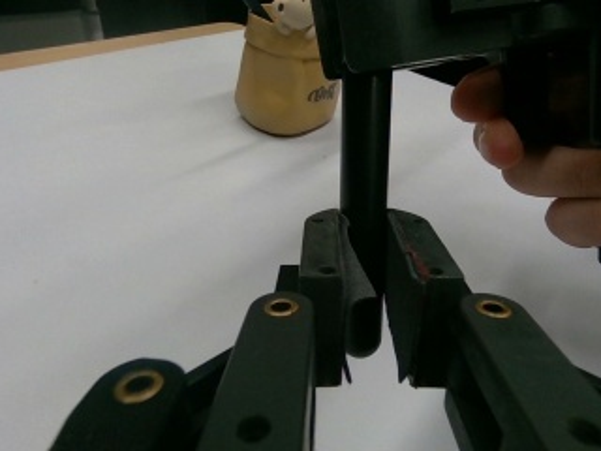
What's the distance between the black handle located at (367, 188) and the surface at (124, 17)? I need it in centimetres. 179.0 cm
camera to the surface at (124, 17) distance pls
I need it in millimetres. 1559 mm
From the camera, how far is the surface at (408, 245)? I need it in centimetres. 8.7 cm
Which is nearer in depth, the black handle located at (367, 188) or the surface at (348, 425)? the black handle located at (367, 188)
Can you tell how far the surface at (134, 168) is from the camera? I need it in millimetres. 266 mm
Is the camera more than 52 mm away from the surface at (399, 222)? yes
